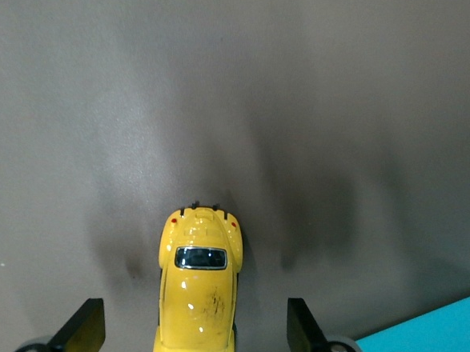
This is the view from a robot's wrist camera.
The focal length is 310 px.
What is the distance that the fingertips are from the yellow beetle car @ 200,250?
34 millimeters.
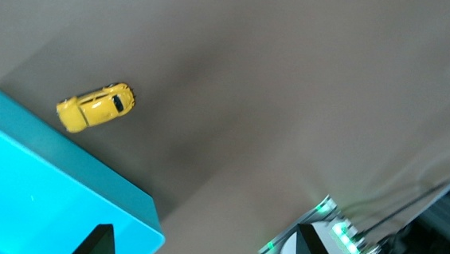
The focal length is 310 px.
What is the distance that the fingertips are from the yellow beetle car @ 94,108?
323 millimeters.
